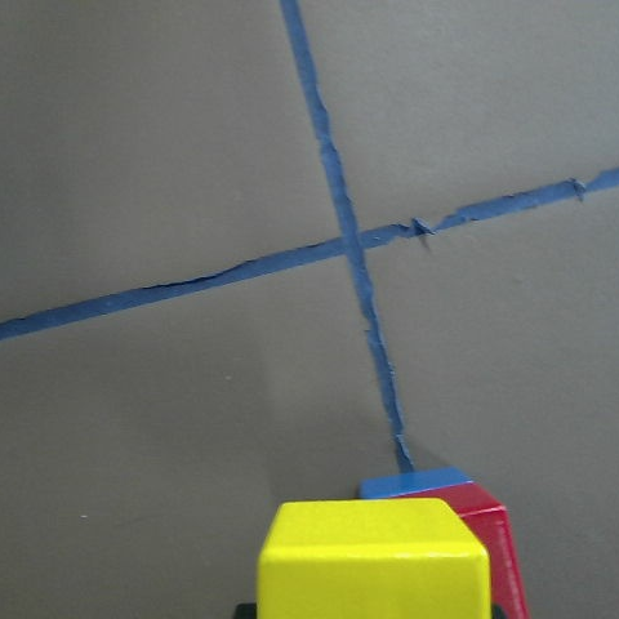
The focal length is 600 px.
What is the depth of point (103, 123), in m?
0.34
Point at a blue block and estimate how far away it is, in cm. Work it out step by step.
Position in the image: (401, 484)
Endpoints: (358, 492), (464, 474)
Size in pixels = sqrt((464 - 358)^2 + (492 - 474)^2) = 108 px
True size: about 5.0 cm
Distance from the camera = focal length * true size / size in pixels = 600 * 5.0 / 108 = 27.8 cm
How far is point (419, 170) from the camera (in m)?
0.33
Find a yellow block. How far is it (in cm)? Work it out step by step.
Position in the image: (339, 560)
Endpoints: (259, 559), (488, 559)
Size in pixels = 488 - 259 = 229 px
True size: about 5.2 cm
Distance from the camera = focal length * true size / size in pixels = 600 * 5.2 / 229 = 13.6 cm
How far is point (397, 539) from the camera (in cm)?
14.3
